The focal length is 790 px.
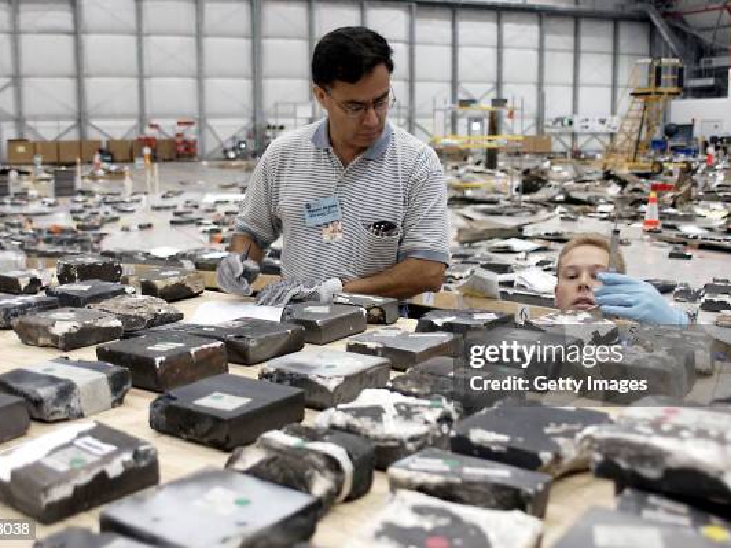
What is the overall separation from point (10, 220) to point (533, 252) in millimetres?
5101

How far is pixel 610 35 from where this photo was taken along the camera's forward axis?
2255 centimetres

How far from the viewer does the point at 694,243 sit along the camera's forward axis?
6.65 m

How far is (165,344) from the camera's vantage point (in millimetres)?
1597

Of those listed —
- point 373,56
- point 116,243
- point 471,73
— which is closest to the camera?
point 373,56

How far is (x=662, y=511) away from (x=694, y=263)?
18.4 feet

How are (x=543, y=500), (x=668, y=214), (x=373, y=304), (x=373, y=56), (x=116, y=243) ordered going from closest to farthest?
(x=543, y=500) → (x=373, y=304) → (x=373, y=56) → (x=116, y=243) → (x=668, y=214)

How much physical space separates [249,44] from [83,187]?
868 centimetres

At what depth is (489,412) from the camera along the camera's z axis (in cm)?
121

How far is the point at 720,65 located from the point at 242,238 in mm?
22957

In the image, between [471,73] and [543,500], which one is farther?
[471,73]

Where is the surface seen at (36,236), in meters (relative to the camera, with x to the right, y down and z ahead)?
(-2.59, -0.29, 6.28)

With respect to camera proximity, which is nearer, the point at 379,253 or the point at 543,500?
the point at 543,500

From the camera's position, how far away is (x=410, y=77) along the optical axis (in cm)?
2044

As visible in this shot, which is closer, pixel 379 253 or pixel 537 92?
pixel 379 253

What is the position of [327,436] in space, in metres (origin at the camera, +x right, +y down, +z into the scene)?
(-0.05, 0.23, 1.13)

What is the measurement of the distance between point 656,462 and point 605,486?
0.38 ft

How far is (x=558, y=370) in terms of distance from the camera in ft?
4.55

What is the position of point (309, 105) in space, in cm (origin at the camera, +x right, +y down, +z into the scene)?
(-134, -408, 1913)

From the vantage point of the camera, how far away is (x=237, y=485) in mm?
1007

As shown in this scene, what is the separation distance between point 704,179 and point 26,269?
1144cm

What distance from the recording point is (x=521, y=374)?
4.48 ft

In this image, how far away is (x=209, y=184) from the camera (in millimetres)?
13034
